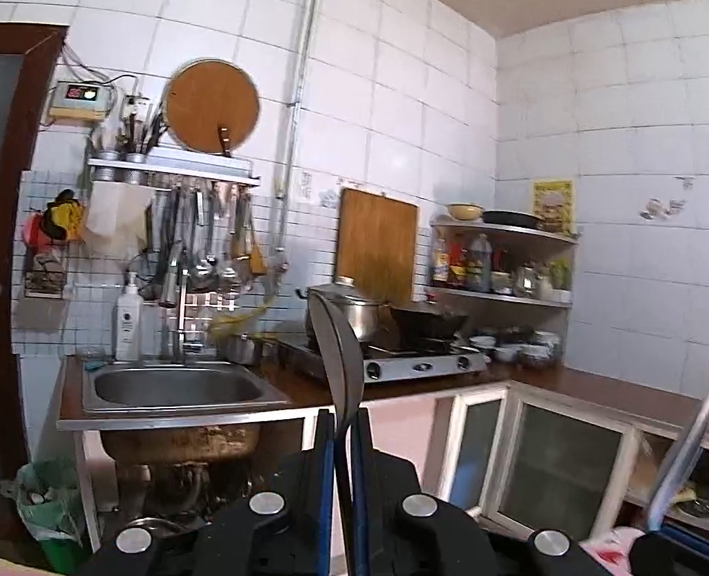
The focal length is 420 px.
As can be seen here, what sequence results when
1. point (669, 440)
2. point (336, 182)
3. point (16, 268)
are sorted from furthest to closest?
point (336, 182) → point (669, 440) → point (16, 268)

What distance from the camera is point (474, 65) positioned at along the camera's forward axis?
2.21m

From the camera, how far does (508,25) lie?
214.9 cm

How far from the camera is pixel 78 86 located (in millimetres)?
1058

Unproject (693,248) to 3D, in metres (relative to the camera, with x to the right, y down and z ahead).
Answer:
(1.493, -0.204, 1.431)

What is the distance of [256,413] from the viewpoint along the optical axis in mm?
939

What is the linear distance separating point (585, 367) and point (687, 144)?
1209mm

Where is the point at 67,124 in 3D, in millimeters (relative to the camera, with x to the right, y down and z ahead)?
(-931, -559, 1089)

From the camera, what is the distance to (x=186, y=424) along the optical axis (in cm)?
83.8

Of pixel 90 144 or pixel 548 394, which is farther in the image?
pixel 548 394

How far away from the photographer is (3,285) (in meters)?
1.01

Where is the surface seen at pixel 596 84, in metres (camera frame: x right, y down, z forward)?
(1.283, -1.099, 1.811)

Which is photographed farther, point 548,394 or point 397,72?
point 397,72

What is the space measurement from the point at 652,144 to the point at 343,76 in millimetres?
1485

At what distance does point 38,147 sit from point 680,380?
8.621 ft

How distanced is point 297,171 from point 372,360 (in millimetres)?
798

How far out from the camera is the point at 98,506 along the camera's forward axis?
3.753 feet

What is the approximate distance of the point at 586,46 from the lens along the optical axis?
1.84 meters

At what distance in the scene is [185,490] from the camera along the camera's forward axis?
46.40 inches

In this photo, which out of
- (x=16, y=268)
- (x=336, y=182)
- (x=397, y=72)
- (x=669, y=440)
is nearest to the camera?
(x=16, y=268)

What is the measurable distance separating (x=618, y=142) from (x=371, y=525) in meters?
2.26

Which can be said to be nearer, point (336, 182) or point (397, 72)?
point (336, 182)
